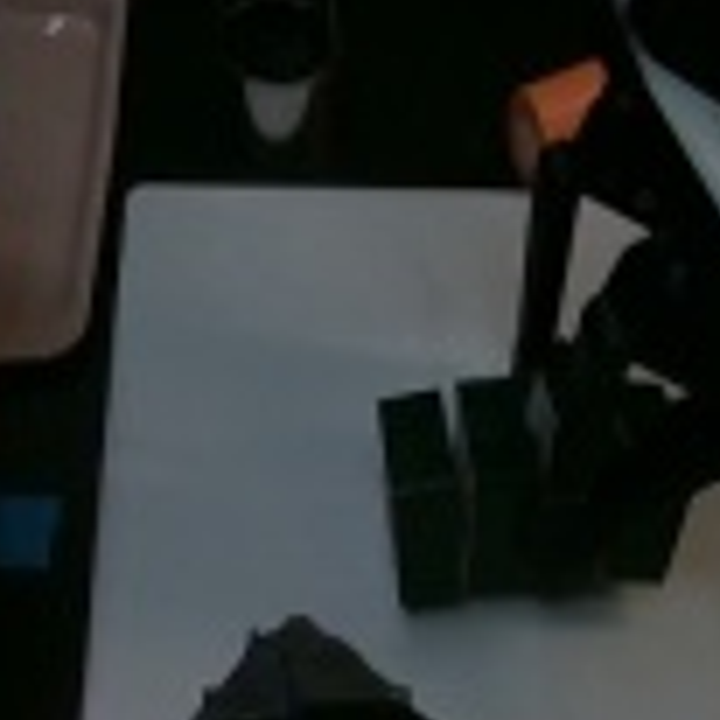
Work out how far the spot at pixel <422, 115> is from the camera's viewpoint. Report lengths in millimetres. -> Somewhere near 555 mm.
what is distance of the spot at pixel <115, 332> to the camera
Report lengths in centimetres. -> About 43.7 cm from the camera.
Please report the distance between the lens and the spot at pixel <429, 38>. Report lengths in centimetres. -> Roughly 59.8 cm from the viewpoint.
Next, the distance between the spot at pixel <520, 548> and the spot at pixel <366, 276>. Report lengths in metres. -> Around 0.141 m, point to point.
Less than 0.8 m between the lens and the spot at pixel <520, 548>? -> Yes
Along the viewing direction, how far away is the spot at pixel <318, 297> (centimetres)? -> 45.9 cm.
